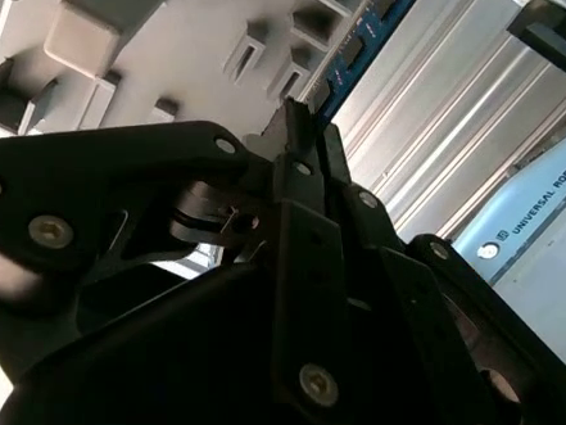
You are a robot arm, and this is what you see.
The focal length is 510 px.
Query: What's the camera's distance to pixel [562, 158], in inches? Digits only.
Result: 14.8
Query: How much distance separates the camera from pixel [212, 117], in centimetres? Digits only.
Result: 38.5
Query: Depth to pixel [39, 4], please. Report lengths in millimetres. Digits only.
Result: 331
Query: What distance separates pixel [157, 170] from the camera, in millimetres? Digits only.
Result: 99
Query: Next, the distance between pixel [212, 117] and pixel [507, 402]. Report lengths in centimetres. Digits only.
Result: 31.9
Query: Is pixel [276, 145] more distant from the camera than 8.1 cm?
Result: Yep.
